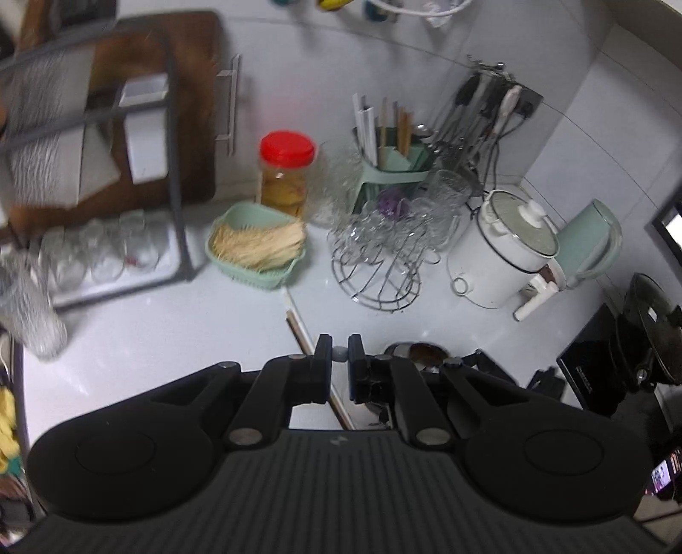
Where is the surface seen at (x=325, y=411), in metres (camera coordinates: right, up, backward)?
(-0.021, -0.192, -0.400)

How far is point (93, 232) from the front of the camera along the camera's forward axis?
1.191 feet

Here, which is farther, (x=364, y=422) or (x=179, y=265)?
(x=179, y=265)

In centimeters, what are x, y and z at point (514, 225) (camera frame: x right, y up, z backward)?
(29.7, 7.5, -48.5)

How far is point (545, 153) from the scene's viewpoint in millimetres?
940

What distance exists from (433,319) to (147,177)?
500 millimetres

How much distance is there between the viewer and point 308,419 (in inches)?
15.23

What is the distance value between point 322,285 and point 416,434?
47.5cm

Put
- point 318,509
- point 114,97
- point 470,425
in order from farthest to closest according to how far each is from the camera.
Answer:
point 114,97 → point 470,425 → point 318,509

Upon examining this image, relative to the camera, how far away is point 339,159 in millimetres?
517

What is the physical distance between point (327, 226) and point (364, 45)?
0.350 metres

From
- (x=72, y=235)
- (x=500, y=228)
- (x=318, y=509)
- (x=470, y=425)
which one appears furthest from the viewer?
(x=500, y=228)

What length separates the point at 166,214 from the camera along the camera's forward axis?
1.652ft

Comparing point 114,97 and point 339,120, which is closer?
point 114,97

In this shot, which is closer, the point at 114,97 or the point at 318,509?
the point at 318,509

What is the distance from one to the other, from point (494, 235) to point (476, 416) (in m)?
0.505

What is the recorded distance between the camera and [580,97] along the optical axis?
74.2 centimetres

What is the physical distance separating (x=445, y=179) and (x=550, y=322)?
42.8 cm

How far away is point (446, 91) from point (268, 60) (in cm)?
39.9

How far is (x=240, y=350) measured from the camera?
423 mm

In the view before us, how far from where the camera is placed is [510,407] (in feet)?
0.216

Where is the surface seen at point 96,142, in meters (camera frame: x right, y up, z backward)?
(-0.265, 0.138, -0.249)

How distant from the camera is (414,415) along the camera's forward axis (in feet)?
0.227
